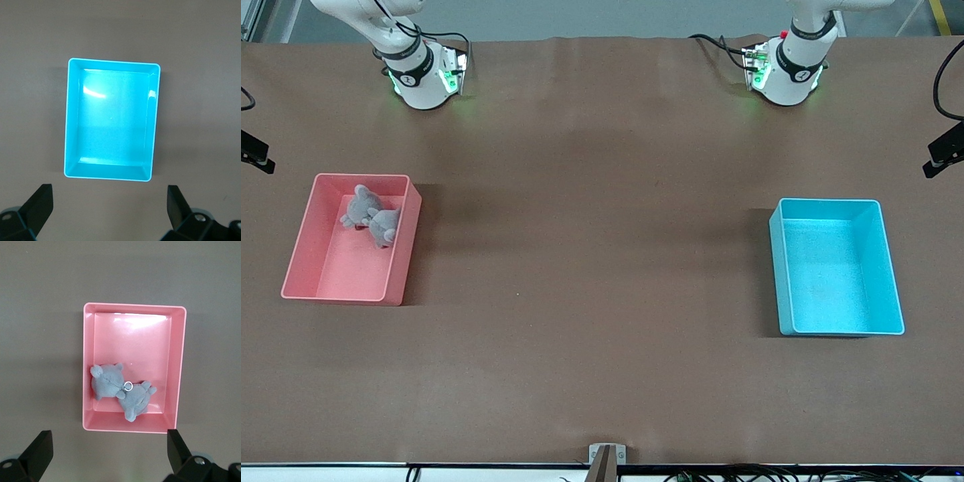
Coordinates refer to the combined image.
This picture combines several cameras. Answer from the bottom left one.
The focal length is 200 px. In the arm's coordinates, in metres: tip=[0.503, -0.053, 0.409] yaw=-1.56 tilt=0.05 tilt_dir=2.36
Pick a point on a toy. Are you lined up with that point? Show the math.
Toy: at (119, 390)
Going straight down, the gripper lands at: (121, 361)
Gap right in the picture ≈ -0.008 m
Gap up in the picture ≈ -0.067 m
Picture right, in the arm's axes = (cos(yaw), sin(yaw)) = (cos(-1.56), sin(-1.56)) = (0.011, -1.000)
Picture up, in the arm's axes = (-sin(yaw), cos(yaw)) = (1.000, 0.011)
Move = gap right × picture right + gap up × picture up = -0.008 × (0.011, -1.000) + (-0.067) × (1.000, 0.011) = (-0.067, 0.007) m
Target = tip + move = (0.503, -0.053) + (-0.067, 0.007) = (0.436, -0.046) m
Distance to move = √((-0.067)² + 0.007²) = 0.067 m
Lined up (within 0.02 m)? 0.067 ≥ 0.02, so no
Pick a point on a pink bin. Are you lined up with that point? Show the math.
Pink bin: at (136, 337)
Going straight down, the gripper lands at: (121, 361)
Gap right in the picture ≈ 0.042 m
Gap up in the picture ≈ 0.072 m
Picture right, in the arm's axes = (cos(yaw), sin(yaw)) = (cos(-1.56), sin(-1.56)) = (0.011, -1.000)
Picture up, in the arm's axes = (-sin(yaw), cos(yaw)) = (1.000, 0.011)
Move = gap right × picture right + gap up × picture up = 0.042 × (0.011, -1.000) + 0.072 × (1.000, 0.011) = (0.072, -0.041) m
Target = tip + move = (0.503, -0.053) + (0.072, -0.041) = (0.575, -0.094) m
Distance to move = √(0.072² + (-0.041)²) = 0.083 m
Lined up (within 0.02 m)? 0.083 ≥ 0.02, so no
